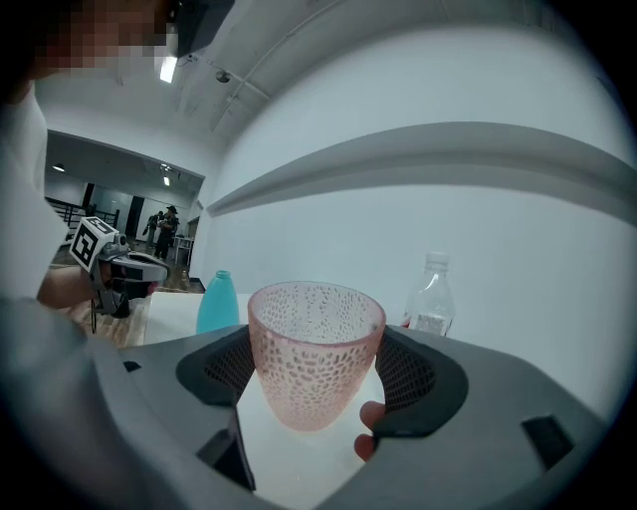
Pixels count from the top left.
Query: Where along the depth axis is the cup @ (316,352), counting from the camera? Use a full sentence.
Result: The cup @ (316,352) appears at a camera distance of 2.0 inches.
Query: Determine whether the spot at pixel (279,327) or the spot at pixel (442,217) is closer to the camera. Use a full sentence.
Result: In the comparison between the spot at pixel (279,327) and the spot at pixel (442,217), the closer to the camera is the spot at pixel (279,327).
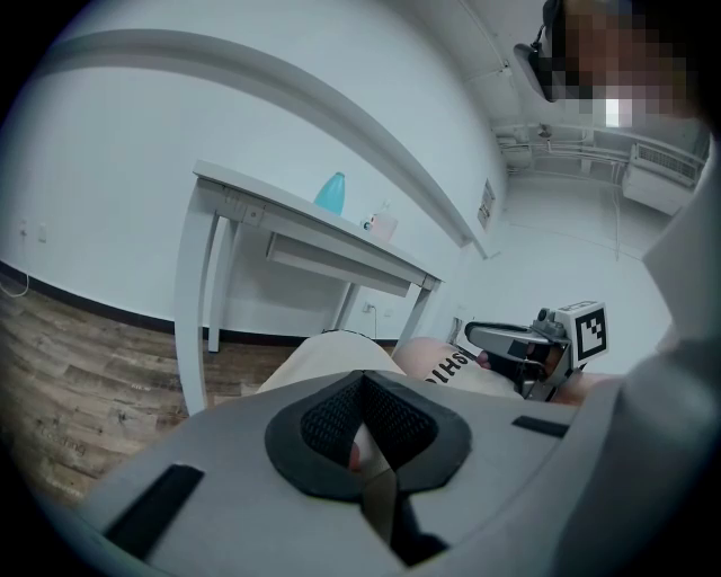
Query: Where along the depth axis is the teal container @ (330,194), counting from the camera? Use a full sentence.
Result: The teal container @ (330,194) appears at a camera distance of 15.5 inches.
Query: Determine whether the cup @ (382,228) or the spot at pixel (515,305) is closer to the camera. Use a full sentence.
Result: In the comparison between the cup @ (382,228) and the spot at pixel (515,305), the closer to the camera is the cup @ (382,228).
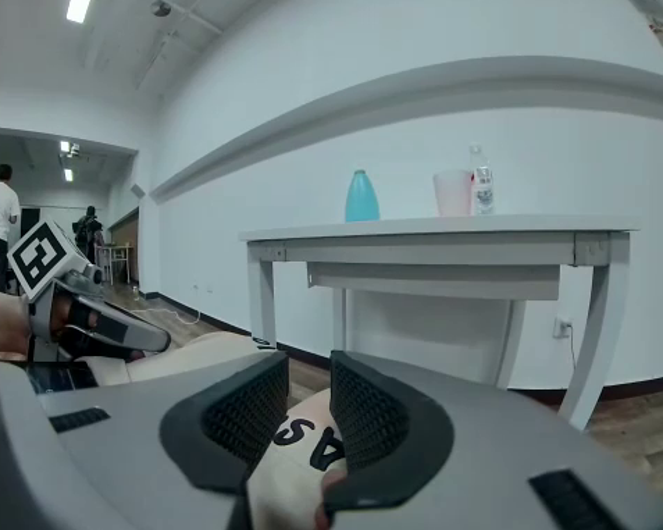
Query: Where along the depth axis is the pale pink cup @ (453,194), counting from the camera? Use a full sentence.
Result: The pale pink cup @ (453,194) appears at a camera distance of 14.2 inches.
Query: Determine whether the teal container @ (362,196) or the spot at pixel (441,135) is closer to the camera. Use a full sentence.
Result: In the comparison between the teal container @ (362,196) and the spot at pixel (441,135), the closer to the camera is the teal container @ (362,196).
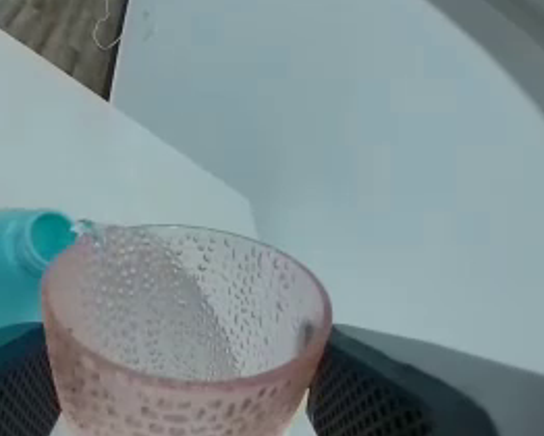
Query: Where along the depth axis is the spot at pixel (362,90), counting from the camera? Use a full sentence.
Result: The spot at pixel (362,90) appears at a camera distance of 27.6 inches.
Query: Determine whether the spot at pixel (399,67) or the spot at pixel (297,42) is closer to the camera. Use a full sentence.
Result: In the comparison between the spot at pixel (399,67) and the spot at pixel (297,42), the closer to the camera is the spot at pixel (399,67).
